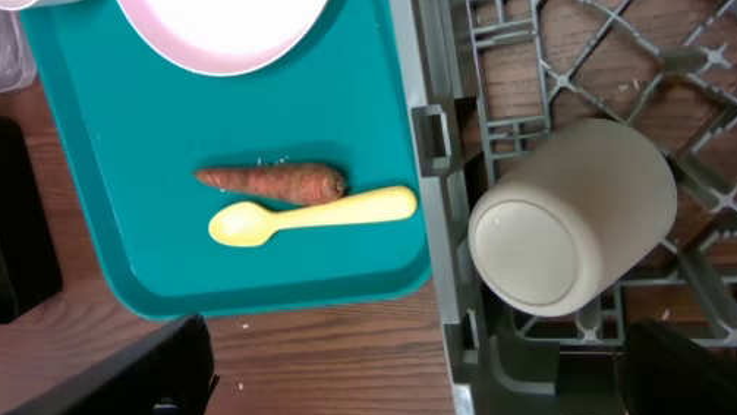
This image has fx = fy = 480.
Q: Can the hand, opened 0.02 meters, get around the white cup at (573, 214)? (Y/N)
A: N
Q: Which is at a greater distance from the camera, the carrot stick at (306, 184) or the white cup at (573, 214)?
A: The carrot stick
